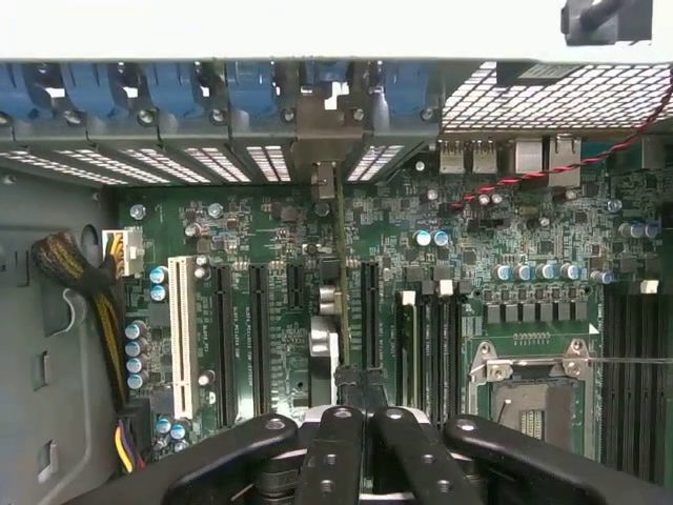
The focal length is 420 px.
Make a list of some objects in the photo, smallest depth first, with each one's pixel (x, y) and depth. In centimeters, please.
- black yellow cable bundle: [58, 256], 15.7 cm
- white pci slot: [181, 269], 21.3 cm
- blue capacitor: [159, 275], 21.9 cm
- blue capacitor: [158, 293], 22.0 cm
- blue capacitor: [137, 328], 22.0 cm
- blue capacitor: [136, 382], 22.0 cm
- blue capacitor: [163, 425], 22.2 cm
- blue capacitor: [178, 431], 22.3 cm
- black ram slot: [369, 270], 22.4 cm
- black ram slot: [294, 269], 22.4 cm
- blue capacitor: [423, 239], 22.5 cm
- black ram slot: [224, 343], 22.7 cm
- blue capacitor: [440, 238], 22.7 cm
- black pcie slot: [259, 328], 22.9 cm
- green computer motherboard: [496, 309], 23.3 cm
- blue capacitor: [605, 278], 23.4 cm
- black ram slot: [454, 362], 23.5 cm
- black ram slot: [633, 421], 24.5 cm

